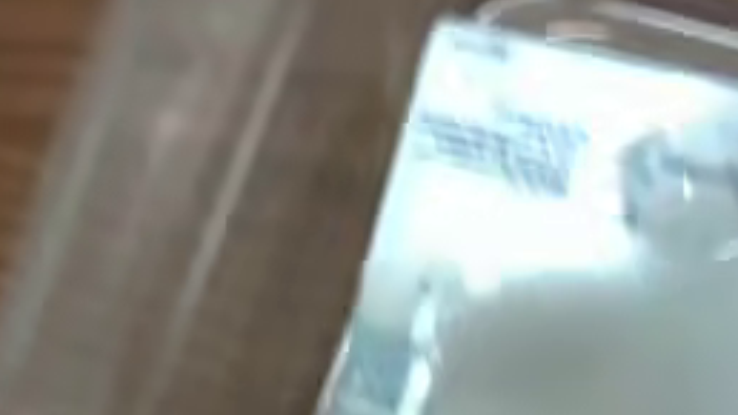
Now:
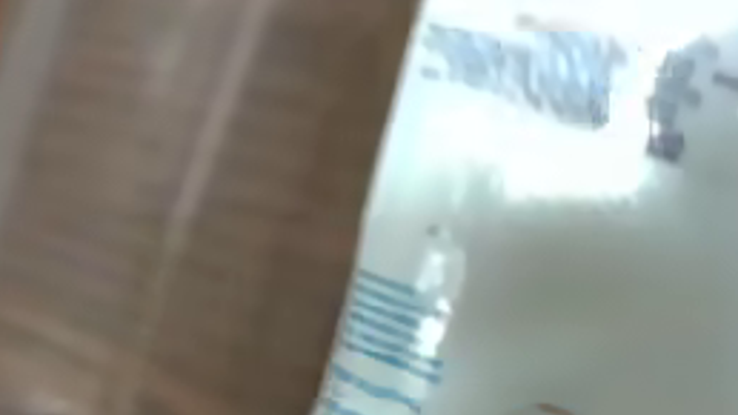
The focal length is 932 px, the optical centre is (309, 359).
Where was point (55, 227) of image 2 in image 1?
[53, 331]
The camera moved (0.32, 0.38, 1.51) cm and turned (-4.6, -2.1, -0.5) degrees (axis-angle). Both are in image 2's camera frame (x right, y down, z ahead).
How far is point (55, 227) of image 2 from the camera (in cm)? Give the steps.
In image 1: (53, 331)
Lens distortion: small
Without the rotation = (53, 331) rotated by (4.6, 2.1, 0.5) degrees = (89, 254)
Disparity in x = 89 - 55 = 34 px
Pixels from centre = 89 - 309 = -220 px
Depth = (focal length * move right - pixels from centre * move ahead) / disparity = (932 * 0.32 - (-220) * 1.51) / 34 = (298.24 - (-332.2)) / 34 = 630.44 / 34 = 18.5 cm
